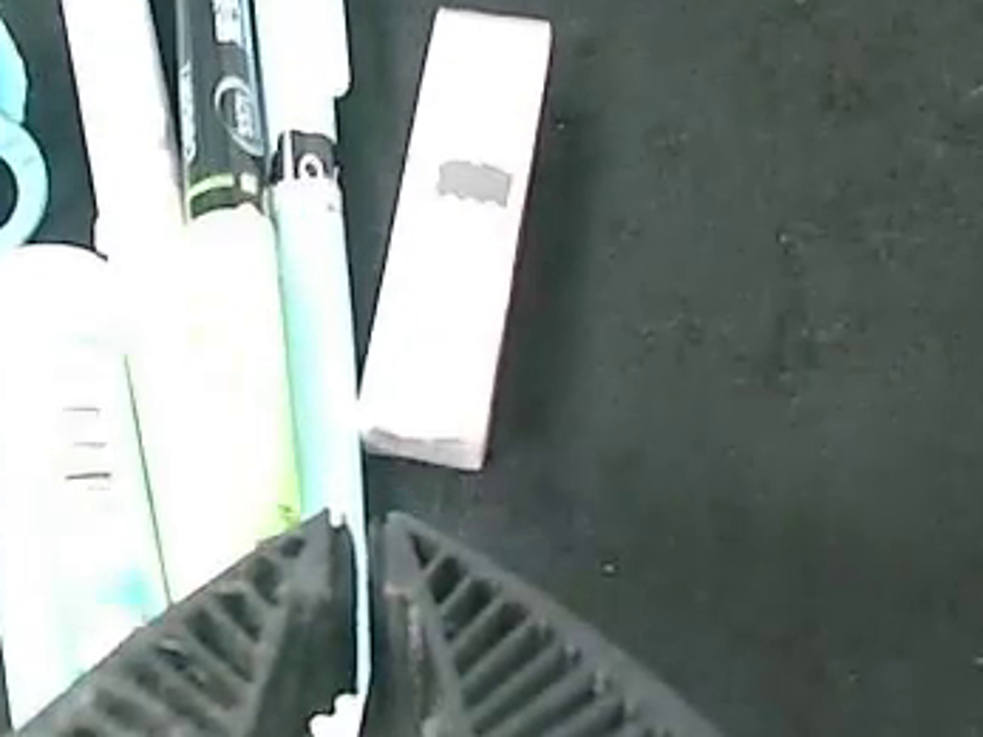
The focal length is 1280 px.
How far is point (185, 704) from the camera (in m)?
0.101
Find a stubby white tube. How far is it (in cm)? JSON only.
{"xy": [66, 457], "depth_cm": 15.7}
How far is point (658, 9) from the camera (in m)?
0.188
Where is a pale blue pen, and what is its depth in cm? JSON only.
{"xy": [296, 92], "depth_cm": 17.6}
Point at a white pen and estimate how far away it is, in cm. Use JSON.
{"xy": [94, 4], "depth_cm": 17.7}
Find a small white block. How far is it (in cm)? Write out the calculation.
Location: (460, 231)
Edges: (417, 460), (490, 15)
Apparent span = √((490 - 417)² + (460 - 15)²) = 451 px
Actual span ≈ 6.3 cm
Distance = focal length × actual span / apparent span = 1280 × 6.3 / 451 = 17.9 cm
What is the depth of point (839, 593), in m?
0.164
